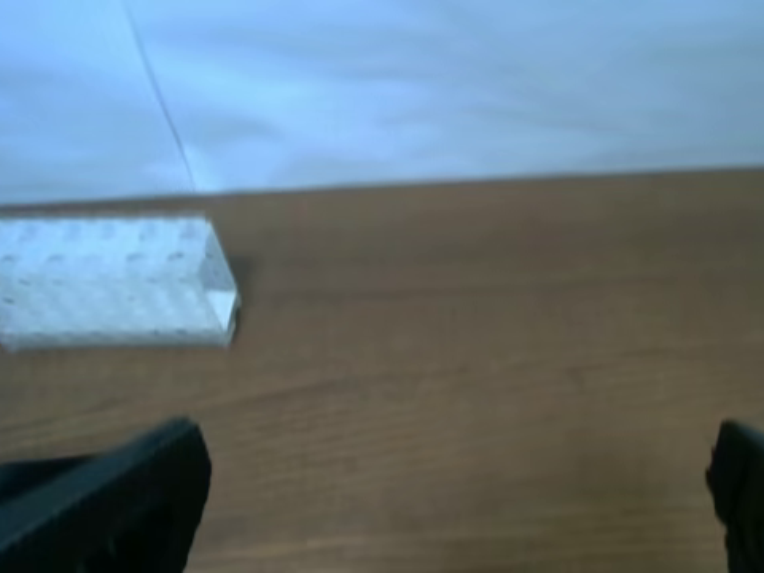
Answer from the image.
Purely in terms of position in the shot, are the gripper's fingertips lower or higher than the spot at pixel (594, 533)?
higher
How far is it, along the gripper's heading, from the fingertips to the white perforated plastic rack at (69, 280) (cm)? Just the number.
23.6
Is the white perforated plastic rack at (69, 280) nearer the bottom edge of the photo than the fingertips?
no
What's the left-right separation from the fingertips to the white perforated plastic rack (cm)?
left: 30.6
